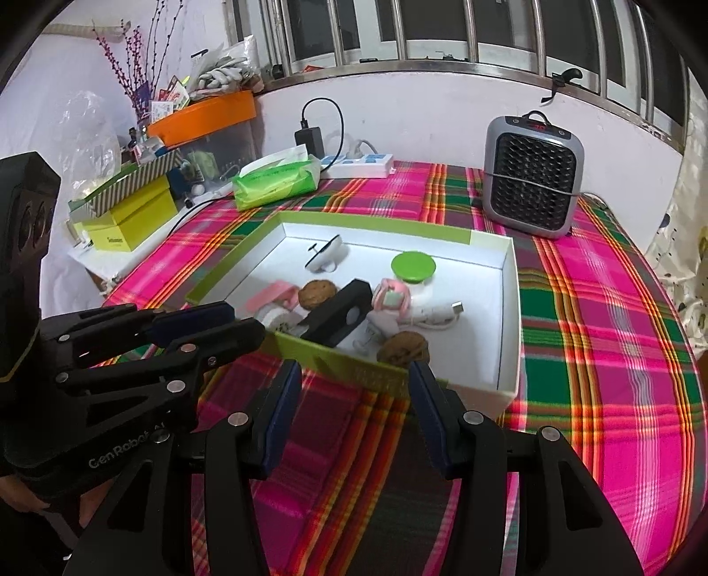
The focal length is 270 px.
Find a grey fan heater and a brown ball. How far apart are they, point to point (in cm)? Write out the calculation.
Grey fan heater: pixel (534, 161), depth ≈ 21.1 cm
Brown ball: pixel (315, 290), depth ≈ 19.6 cm
Gap in the image plane ≈ 25.8 cm
Depth gap = 21.1 - 19.6 = 1.5 cm
Distance = √(gap in the image plane² + depth gap²) = √(25.8² + 1.5²) = 25.8 cm
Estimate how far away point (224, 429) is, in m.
0.069
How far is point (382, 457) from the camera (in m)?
0.130
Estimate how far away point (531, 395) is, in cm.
14.0
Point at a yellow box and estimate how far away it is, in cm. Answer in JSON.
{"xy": [133, 219], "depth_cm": 37.4}
